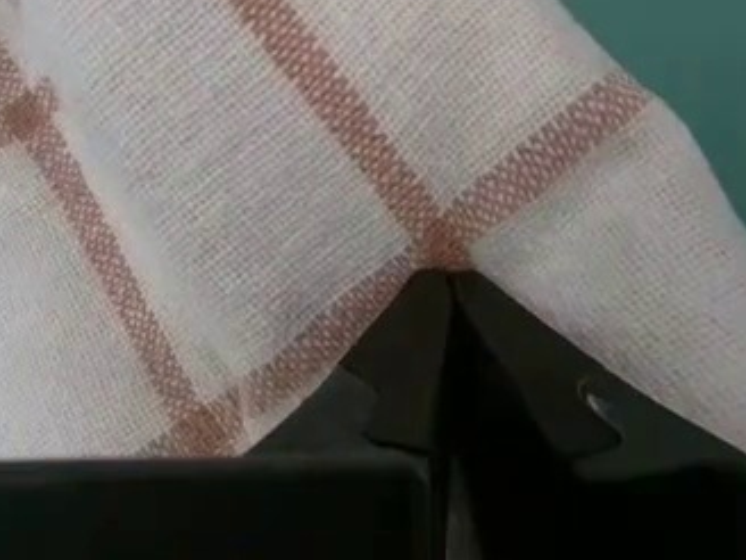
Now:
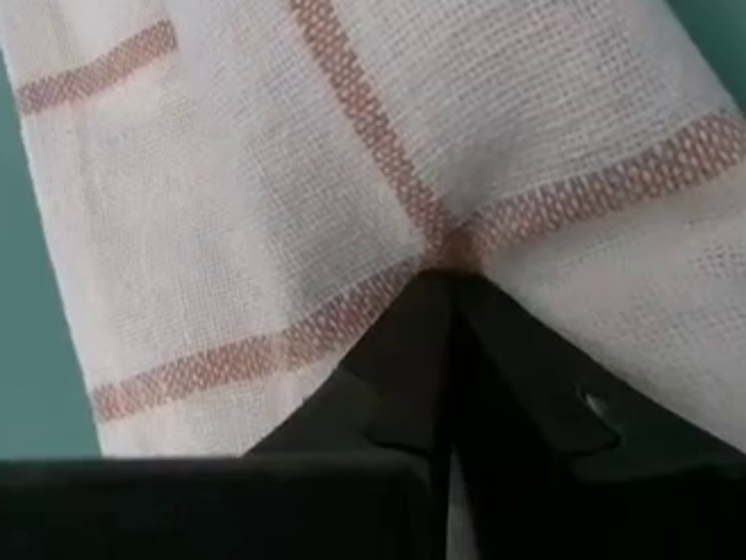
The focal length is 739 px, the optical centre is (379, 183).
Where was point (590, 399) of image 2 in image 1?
on the gripper
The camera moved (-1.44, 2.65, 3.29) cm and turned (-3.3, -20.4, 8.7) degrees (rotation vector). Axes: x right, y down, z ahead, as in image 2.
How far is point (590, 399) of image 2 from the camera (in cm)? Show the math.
In image 1: it moves with the camera, so can't triangulate
Estimated depth ≈ 6.8 cm
